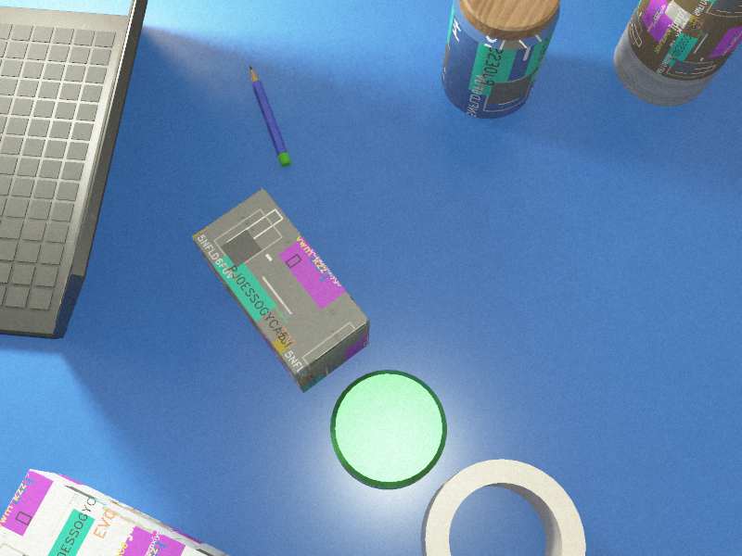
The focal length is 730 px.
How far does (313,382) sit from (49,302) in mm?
220

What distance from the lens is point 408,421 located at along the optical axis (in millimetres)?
528

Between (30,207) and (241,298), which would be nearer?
(241,298)

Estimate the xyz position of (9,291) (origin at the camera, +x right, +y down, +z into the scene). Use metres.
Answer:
(-0.288, 0.011, 0.582)

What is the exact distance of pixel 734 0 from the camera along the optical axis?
1.712 ft

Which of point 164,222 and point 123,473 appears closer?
point 123,473

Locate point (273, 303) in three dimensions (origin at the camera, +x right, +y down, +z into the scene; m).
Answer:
(-0.069, 0.018, 0.516)

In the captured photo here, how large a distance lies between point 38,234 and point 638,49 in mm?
523

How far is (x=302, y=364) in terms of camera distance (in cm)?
50.2

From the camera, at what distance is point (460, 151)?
2.092 feet

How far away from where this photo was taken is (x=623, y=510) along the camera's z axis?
0.542m

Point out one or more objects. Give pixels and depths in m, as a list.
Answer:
- can (388, 429): 0.526 m
- box (284, 289): 0.520 m

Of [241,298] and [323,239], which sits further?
[323,239]

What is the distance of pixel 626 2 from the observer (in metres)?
0.689

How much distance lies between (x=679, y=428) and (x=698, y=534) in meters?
0.077

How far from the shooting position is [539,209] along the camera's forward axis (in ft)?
2.034

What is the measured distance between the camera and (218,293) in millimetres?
595

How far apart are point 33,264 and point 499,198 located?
0.388m
